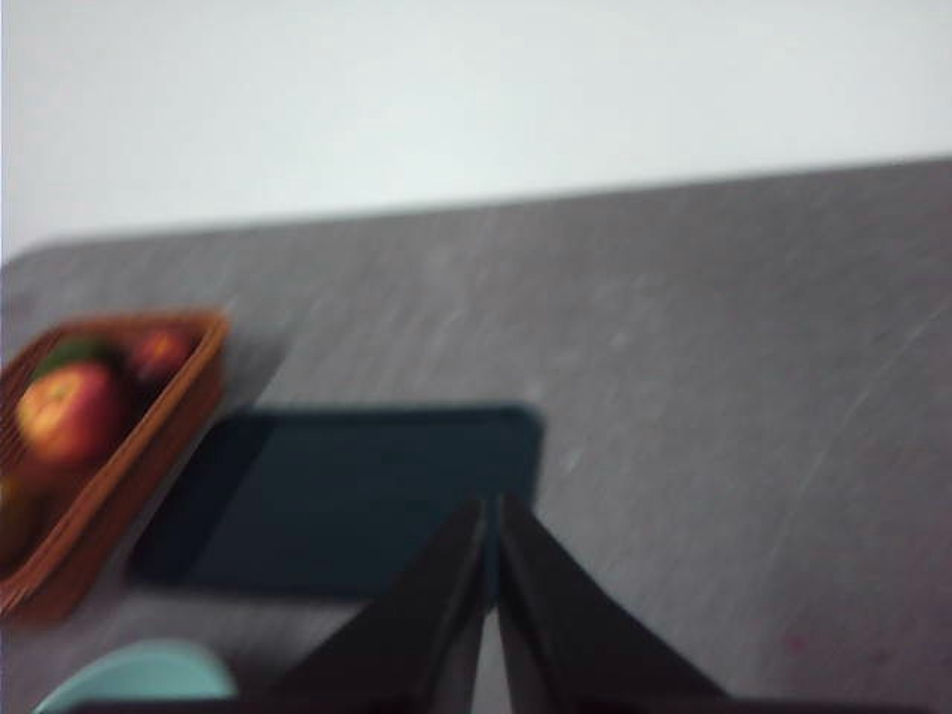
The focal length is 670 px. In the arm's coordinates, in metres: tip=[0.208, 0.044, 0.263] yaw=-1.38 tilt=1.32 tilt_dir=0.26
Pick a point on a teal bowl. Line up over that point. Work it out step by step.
Teal bowl: at (153, 668)
Going straight down, the gripper lands: below the image
Offset right in the image: about -0.217 m
Offset up in the image: about 0.099 m
Image right, in the arm's axes = (cos(yaw), sin(yaw)) = (cos(-1.38), sin(-1.38)) = (0.190, -0.982)
Image up, in the arm's axes = (-sin(yaw), cos(yaw)) = (0.982, 0.190)
Move = offset right * image right + offset up * image up = -0.217 * (0.190, -0.982) + 0.099 * (0.982, 0.190) = (0.056, 0.232) m
Goal = tip + move = (0.208, 0.044) + (0.056, 0.232) = (0.264, 0.276) m
Length of the move = sqrt(0.056^2 + 0.232^2) = 0.239 m
Lined up before the move (within 0.02 m)? 0.239 >= 0.02, so no
